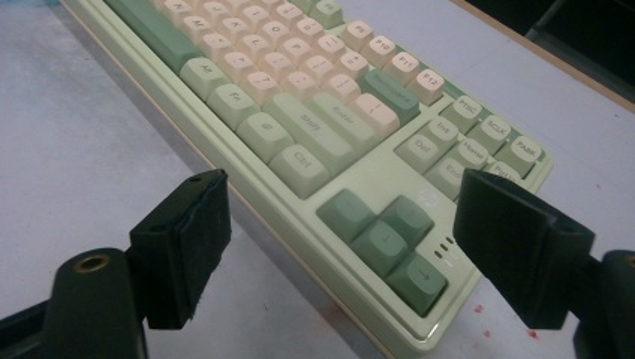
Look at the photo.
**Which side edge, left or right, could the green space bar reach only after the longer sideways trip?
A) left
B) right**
B

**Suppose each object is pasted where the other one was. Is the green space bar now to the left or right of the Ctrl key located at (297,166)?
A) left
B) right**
B

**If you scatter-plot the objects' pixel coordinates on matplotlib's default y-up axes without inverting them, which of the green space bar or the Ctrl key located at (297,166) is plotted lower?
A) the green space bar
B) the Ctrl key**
A

